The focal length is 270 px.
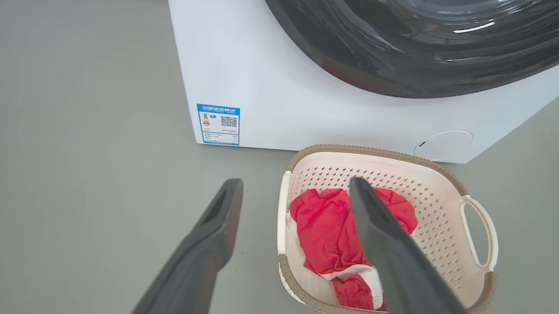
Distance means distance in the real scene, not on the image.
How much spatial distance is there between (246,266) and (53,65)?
2.100 ft

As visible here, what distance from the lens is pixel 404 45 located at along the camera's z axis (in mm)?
310

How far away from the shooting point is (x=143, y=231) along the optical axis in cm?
46.7

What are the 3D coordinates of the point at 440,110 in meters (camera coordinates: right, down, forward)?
(0.275, -0.080, 0.427)

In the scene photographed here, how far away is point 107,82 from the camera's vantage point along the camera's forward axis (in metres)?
0.621

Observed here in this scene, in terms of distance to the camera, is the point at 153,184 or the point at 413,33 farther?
the point at 153,184

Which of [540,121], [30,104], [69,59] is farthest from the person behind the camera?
[540,121]

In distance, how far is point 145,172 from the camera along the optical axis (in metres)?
0.522

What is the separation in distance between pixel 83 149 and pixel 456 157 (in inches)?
30.49

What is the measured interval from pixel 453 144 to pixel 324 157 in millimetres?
300

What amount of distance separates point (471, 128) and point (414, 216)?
21.2cm

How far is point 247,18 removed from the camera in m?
0.302

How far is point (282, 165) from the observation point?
0.552m

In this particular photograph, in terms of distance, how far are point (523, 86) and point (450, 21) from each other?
0.641 feet

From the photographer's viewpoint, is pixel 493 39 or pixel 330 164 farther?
pixel 330 164

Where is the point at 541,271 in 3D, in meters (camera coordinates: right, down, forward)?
(0.538, 0.237, 0.491)

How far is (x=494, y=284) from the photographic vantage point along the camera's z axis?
0.334 metres

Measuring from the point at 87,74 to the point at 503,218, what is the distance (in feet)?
3.273

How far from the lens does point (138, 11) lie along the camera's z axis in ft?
2.529

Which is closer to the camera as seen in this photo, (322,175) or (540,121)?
(322,175)

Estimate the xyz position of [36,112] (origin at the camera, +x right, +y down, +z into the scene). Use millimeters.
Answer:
(-499, -91, 562)

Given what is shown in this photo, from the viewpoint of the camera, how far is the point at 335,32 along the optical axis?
291 millimetres

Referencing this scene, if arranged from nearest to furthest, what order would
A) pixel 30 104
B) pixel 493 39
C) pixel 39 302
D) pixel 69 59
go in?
1. pixel 493 39
2. pixel 39 302
3. pixel 30 104
4. pixel 69 59
